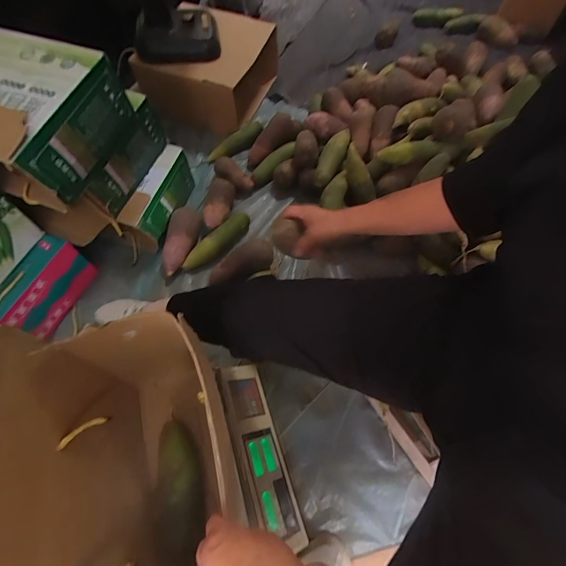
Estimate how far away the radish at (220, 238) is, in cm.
84.1
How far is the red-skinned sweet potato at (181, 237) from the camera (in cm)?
84.7
